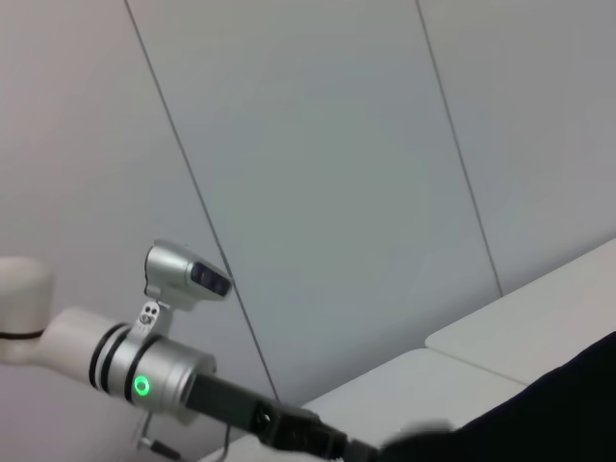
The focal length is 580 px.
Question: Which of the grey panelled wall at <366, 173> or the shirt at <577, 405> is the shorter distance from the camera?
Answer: The shirt.

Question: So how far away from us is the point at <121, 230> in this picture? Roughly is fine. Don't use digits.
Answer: Twenty-nine inches.

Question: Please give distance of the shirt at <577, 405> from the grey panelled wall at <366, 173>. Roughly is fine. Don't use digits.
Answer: Sixteen inches.

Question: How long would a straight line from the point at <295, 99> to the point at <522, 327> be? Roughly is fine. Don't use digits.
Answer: Seventeen inches.

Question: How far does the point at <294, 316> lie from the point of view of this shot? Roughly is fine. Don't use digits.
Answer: Thirty-three inches.

